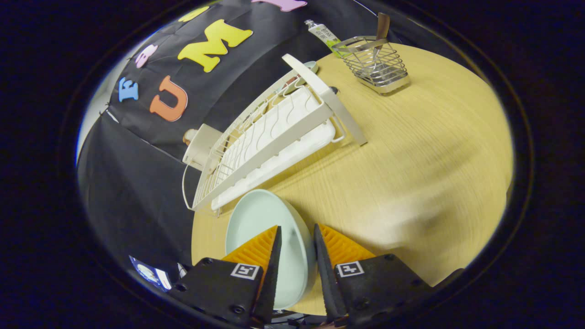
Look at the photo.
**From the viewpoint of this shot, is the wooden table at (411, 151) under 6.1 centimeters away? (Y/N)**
N

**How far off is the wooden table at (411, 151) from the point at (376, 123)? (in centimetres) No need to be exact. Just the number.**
7

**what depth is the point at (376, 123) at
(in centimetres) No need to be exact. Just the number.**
17

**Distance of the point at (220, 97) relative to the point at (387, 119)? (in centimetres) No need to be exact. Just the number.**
79

